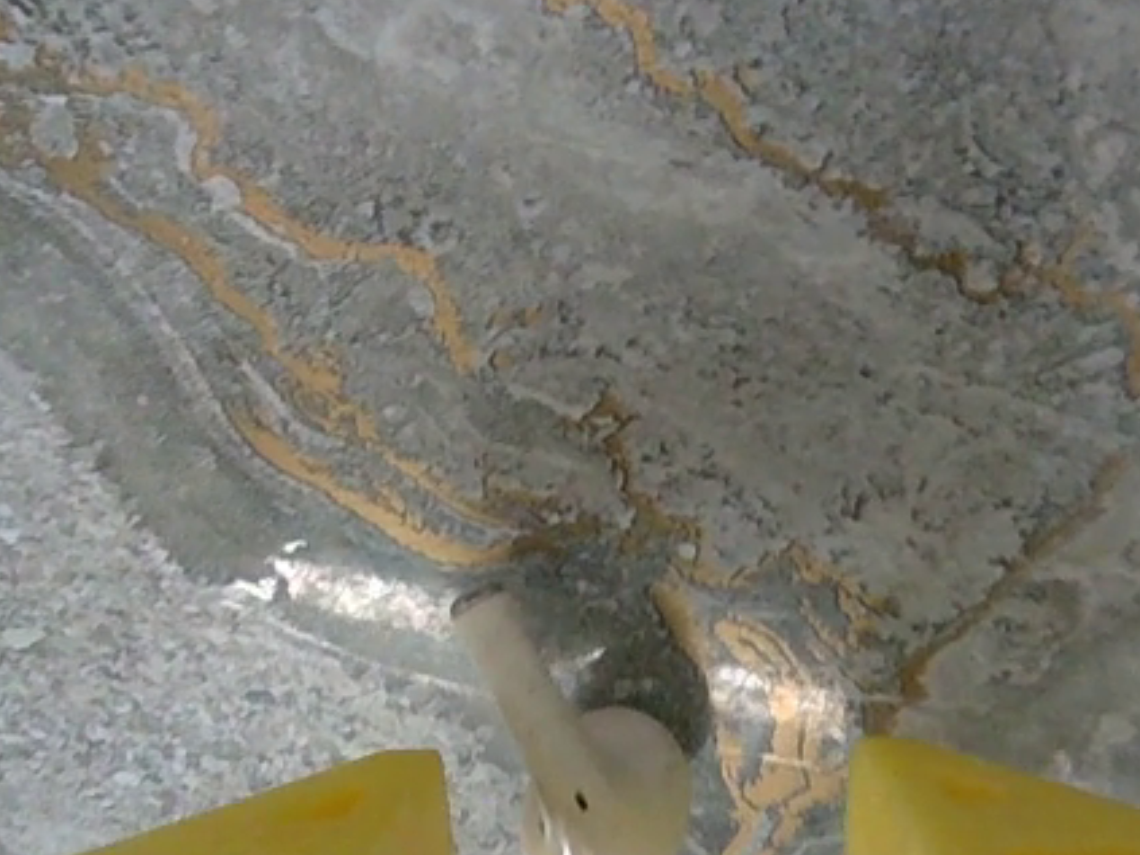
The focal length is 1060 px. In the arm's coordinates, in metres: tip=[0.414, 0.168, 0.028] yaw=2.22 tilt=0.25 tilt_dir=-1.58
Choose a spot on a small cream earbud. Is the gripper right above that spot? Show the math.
Small cream earbud: at (613, 783)
Spot straight below the gripper: (654, 776)
Gap right in the image ≈ -0.003 m
Gap up in the image ≈ 0.000 m
Image right, in the arm's axes = (cos(yaw), sin(yaw)) = (cos(2.22), sin(2.22)) = (-0.605, 0.797)
Image up, in the arm's axes = (-sin(yaw), cos(yaw)) = (-0.797, -0.605)
Move = gap right * image right + gap up * image up = -0.003 * (-0.605, 0.797) + 0.000 * (-0.797, -0.605) = (0.002, -0.002) m
New position = tip + move = (0.414, 0.168) + (0.002, -0.002) = (0.416, 0.166) m
Length of the move = sqrt(0.002^2 + (-0.002)^2) = 0.003 m
Lined up (within 0.02 m)? 0.003 < 0.02, so yes
